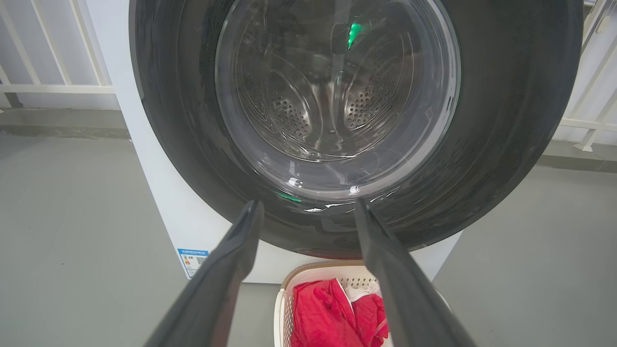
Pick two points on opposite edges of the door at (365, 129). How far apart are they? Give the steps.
Actual size ~ 50.0 cm
Edge pixels: (153, 129), (556, 129)
Size in the image = 556 - 153 = 403 px
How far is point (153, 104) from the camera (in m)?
0.318
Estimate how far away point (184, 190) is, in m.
0.441
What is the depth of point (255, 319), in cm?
51.7
